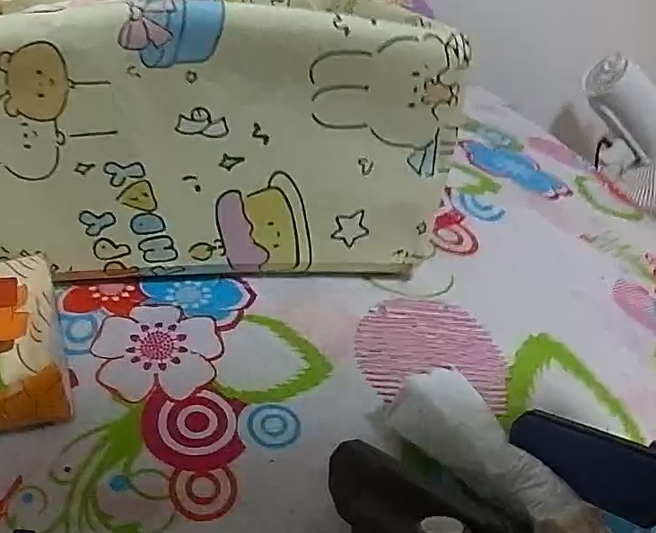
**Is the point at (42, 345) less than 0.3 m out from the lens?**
yes

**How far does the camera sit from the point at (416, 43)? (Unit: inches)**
Its depth is about 6.4 in.

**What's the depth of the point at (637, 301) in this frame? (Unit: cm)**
I'd estimate 25.7 cm.

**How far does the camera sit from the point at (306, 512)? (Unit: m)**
About 0.125 m from the camera.

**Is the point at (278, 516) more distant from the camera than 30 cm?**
no

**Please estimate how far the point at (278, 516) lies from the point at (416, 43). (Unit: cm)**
Looks like 14.2 cm.

